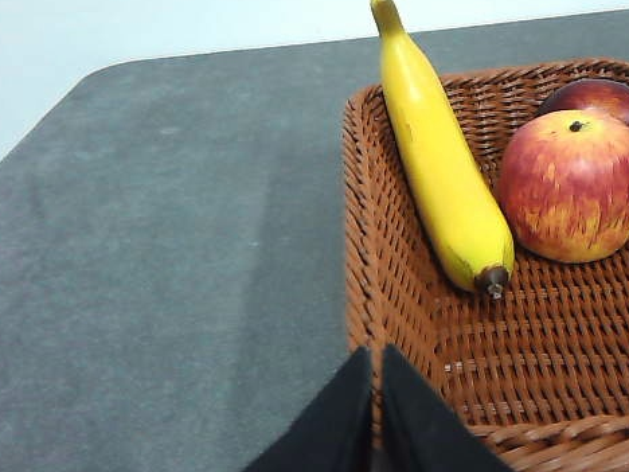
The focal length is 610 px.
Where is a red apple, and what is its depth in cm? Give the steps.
Pixel: (570, 183)
Edge pixels: (569, 110), (569, 262)
Size in the image = 262 − 110 = 152 px
Actual size ≈ 7.5 cm
Depth = focal length × actual size / size in the image = 610 × 7.5 / 152 = 30.1 cm
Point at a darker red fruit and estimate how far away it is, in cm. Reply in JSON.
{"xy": [600, 100], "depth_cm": 33.1}
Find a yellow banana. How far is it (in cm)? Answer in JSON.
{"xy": [441, 158], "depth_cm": 32.6}
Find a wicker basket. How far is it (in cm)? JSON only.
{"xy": [567, 430], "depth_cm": 17.7}
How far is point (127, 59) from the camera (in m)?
0.70
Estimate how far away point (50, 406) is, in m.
0.28
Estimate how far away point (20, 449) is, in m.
0.26
